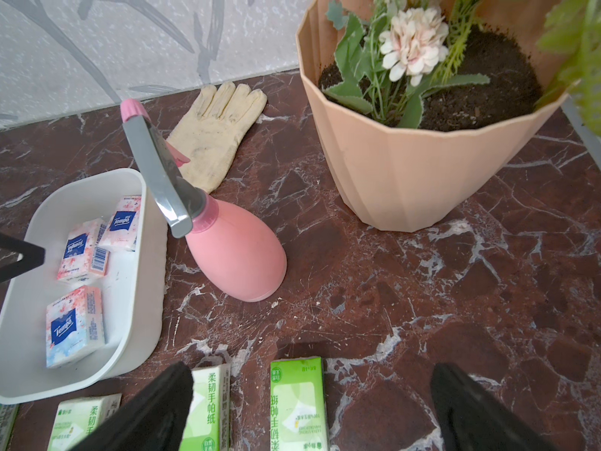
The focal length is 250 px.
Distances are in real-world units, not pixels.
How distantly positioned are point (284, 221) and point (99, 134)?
42.6cm

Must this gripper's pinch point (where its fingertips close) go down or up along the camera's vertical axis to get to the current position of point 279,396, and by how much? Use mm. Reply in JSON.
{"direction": "down", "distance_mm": 101}

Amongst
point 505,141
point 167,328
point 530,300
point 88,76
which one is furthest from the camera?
point 88,76

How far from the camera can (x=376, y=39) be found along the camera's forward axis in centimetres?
17.3

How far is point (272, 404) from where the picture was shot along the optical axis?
0.241m

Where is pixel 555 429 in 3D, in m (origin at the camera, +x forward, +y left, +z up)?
(0.212, -0.225, -0.168)

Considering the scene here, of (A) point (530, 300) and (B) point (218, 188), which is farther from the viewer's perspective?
(B) point (218, 188)

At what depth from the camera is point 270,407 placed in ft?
0.787

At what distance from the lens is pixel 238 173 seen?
40.0 cm

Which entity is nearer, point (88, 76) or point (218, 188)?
point (218, 188)

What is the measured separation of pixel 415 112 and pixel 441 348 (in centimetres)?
21.8

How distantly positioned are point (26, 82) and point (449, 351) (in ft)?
2.771

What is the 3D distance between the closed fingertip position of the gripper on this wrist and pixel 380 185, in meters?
0.150

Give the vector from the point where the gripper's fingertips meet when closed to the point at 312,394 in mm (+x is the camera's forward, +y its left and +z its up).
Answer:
(142, -7, -97)

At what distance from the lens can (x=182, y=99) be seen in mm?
500

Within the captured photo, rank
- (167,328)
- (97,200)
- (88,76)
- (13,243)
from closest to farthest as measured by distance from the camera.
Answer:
(13,243) → (167,328) → (97,200) → (88,76)

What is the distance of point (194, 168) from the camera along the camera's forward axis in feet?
1.341

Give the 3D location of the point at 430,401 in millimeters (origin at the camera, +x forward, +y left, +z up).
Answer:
(239, -126, -159)

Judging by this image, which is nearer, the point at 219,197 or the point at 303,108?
the point at 219,197

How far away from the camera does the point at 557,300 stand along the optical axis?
249mm

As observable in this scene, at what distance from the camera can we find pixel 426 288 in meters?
0.279

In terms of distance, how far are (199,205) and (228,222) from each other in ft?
0.104

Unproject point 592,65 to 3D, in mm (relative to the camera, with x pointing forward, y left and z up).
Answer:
(96, -117, 59)

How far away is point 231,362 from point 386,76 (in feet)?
1.001

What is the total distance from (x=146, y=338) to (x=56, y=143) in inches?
18.43

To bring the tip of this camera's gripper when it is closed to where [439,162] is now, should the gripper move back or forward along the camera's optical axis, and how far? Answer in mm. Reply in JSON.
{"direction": "forward", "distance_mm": 63}

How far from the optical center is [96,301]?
1.115ft
